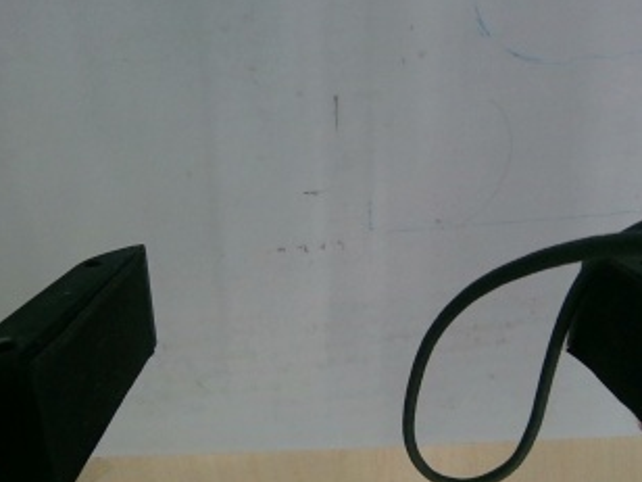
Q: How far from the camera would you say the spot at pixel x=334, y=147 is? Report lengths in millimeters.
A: That's 212 mm.
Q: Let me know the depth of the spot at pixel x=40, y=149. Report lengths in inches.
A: Somewhere near 8.5 in.
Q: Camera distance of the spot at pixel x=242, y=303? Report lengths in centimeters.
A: Somewhere near 23.1 cm.
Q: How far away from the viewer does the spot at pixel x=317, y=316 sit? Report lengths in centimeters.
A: The camera is 23.2 cm from the spot at pixel x=317, y=316.
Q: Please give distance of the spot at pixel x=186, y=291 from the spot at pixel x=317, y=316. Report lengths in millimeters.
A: About 68 mm apart.
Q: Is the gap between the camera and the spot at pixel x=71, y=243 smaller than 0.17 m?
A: no
